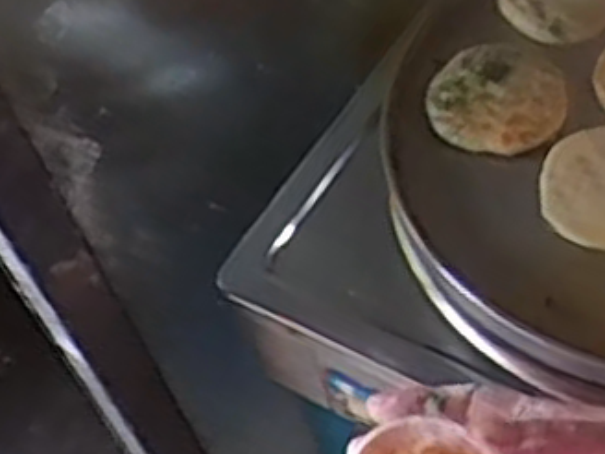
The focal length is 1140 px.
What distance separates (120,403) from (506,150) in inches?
15.81

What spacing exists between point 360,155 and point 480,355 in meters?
0.214

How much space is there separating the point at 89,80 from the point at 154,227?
146 millimetres

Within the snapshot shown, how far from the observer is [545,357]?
841mm

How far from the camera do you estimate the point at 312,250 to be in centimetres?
99.4

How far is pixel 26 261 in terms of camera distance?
86.0 centimetres

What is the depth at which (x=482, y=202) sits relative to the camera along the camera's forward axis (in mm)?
942

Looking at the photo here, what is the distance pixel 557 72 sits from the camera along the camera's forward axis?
1010 mm

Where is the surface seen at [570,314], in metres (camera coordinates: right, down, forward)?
(0.202, 0.066, 0.851)

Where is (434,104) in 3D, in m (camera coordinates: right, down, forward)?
(0.117, -0.108, 0.997)

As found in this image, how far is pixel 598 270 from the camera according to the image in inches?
34.89

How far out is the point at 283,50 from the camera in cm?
111.0

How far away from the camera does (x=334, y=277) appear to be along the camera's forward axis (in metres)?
0.984

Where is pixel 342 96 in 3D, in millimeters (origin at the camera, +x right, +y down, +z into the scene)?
(40, -130, 1134)

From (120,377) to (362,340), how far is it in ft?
0.714

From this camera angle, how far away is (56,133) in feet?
2.773

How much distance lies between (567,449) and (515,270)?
0.463 meters
